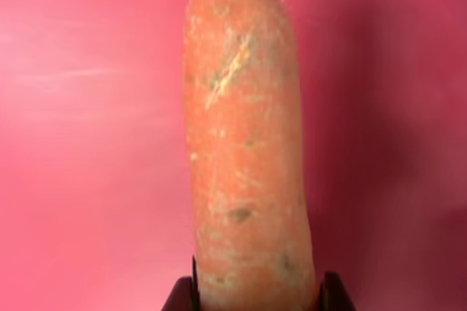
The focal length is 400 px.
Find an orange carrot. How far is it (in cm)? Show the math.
Pixel: (242, 98)
Edges: (192, 170), (302, 165)
Apparent size = sqrt((302 - 192)^2 + (170 - 165)^2) = 110 px
Physical size ≈ 2.1 cm
Depth = focal length * physical size / apparent size = 400 * 2.1 / 110 = 7.6 cm
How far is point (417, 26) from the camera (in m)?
0.100
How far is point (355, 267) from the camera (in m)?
0.122
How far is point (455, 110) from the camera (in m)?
0.105
